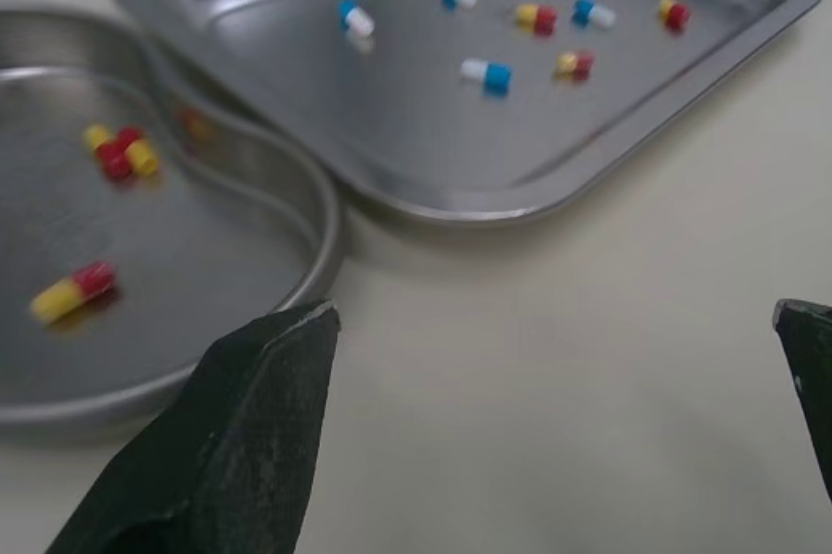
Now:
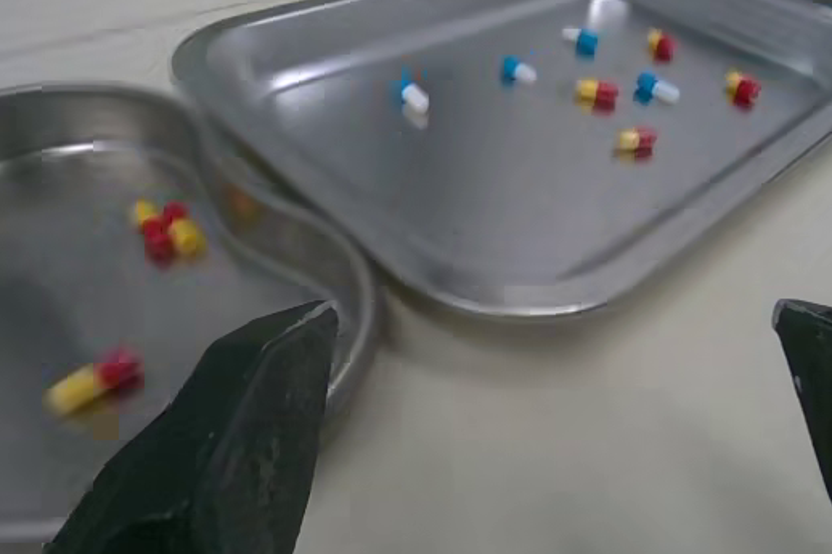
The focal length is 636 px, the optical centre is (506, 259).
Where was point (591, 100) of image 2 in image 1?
[531, 24]
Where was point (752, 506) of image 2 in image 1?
[676, 377]
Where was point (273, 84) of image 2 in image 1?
[217, 7]
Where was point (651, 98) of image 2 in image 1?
[588, 22]
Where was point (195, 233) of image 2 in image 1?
[153, 155]
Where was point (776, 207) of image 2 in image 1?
[702, 124]
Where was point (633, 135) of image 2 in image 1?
[571, 58]
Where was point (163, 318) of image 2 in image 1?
[131, 236]
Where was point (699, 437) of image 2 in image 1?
[632, 324]
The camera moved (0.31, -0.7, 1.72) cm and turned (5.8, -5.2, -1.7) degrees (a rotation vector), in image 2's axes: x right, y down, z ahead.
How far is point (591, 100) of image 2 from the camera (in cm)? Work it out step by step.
Same point in image 1: (531, 24)
Lens distortion: small
With the camera's turn undone = (531, 24) rotated by (-5.8, 5.2, 1.7) degrees = (593, 95)
Shift in y = 95 − 100 = -5 px, too small to triangulate
Depth by eye ≈ 29.7 cm
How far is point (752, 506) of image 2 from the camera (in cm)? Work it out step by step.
Same point in image 1: (676, 377)
Lens distortion: small
With the camera's turn undone = (676, 377) rotated by (-5.8, 5.2, 1.7) degrees = (740, 456)
Shift in y = 456 − 506 = -50 px
Pixels from centre = 456 − 259 = 197 px
Depth = (focal length × move down − pixels from centre × move ahead) ÷ shift = (636 × (-0.7) − 197 × 1.72) ÷ (-50) = (-445.2 − 338.84) ÷ (-50) = -784.04 ÷ (-50) = 15.7 cm
